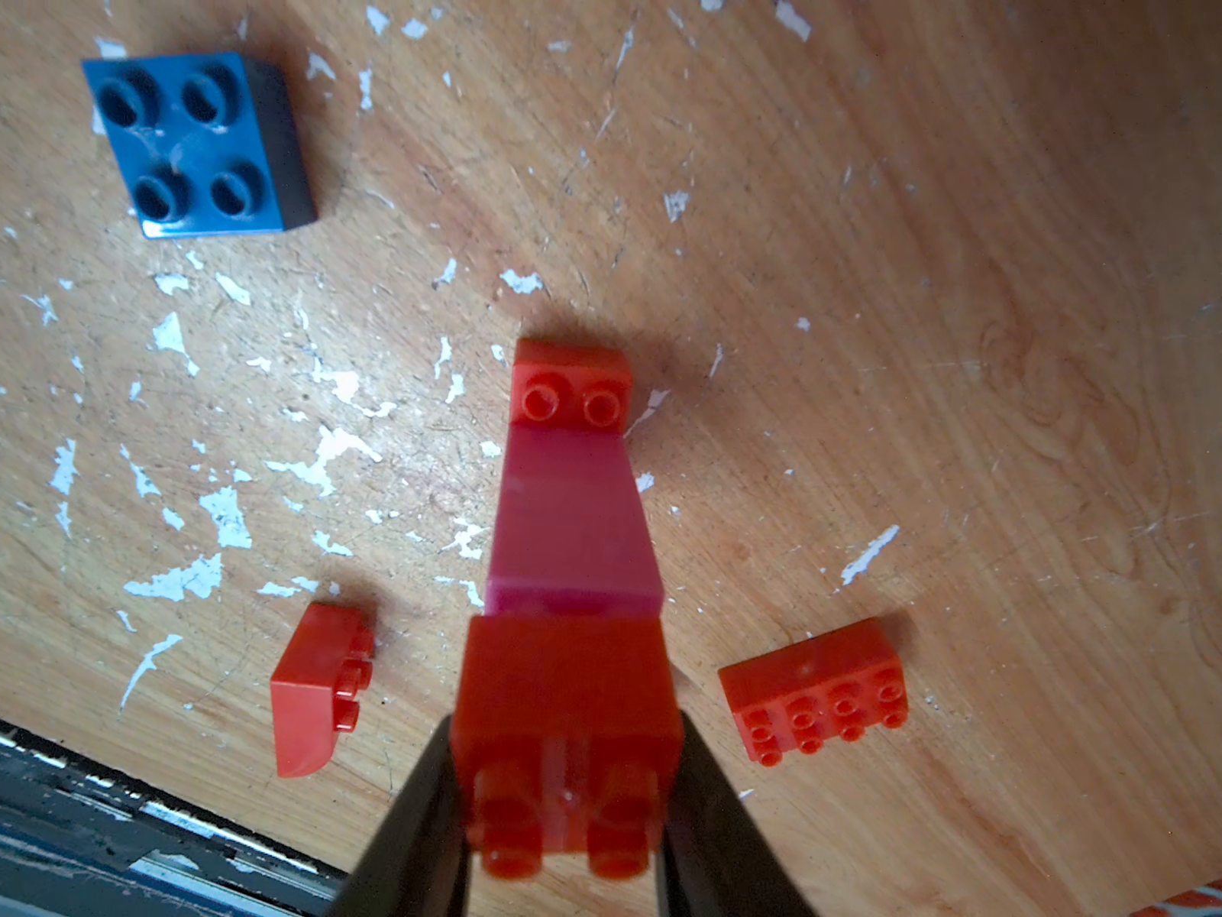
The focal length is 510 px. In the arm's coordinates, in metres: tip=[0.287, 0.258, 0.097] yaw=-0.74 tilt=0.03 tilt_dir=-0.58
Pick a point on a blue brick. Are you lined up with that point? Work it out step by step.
Blue brick: pixel (195, 112)
Where the gripper would land: (561, 490)
Error right in the picture ≈ -0.075 m
Error up in the picture ≈ 0.098 m
Picture right, in the arm's axes = (cos(yaw), sin(yaw)) = (cos(-0.74), sin(-0.74)) = (0.738, -0.674)
Picture up, in the arm's axes = (-sin(yaw), cos(yaw)) = (0.674, 0.738)
Move = error right · picture right + error up · picture up = -0.075 · (0.738, -0.674) + 0.098 · (0.674, 0.738) = (0.011, 0.123) m
Target = tip + move = (0.287, 0.258) + (0.011, 0.123) = (0.298, 0.381) m
Length of the move = √(0.011² + 0.123²) = 0.123 m
Lined up (within 0.02 m)? 0.123 ≥ 0.02, so no
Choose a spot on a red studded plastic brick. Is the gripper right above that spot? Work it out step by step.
Red studded plastic brick: pixel (827, 685)
Where the gripper would land: (561, 490)
Error right in the picture ≈ 0.099 m
Error up in the picture ≈ -0.071 m
Picture right, in the arm's axes = (cos(yaw), sin(yaw)) = (cos(-0.74), sin(-0.74)) = (0.738, -0.674)
Picture up, in the arm's axes = (-sin(yaw), cos(yaw)) = (0.674, 0.738)
Move = error right · picture right + error up · picture up = 0.099 · (0.738, -0.674) + (-0.071) · (0.674, 0.738) = (0.025, -0.119) m
Target = tip + move = (0.287, 0.258) + (0.025, -0.119) = (0.312, 0.139) m
Length of the move = √(0.025² + (-0.119)²) = 0.122 m
Lined up (within 0.02 m)? 0.122 ≥ 0.02, so no
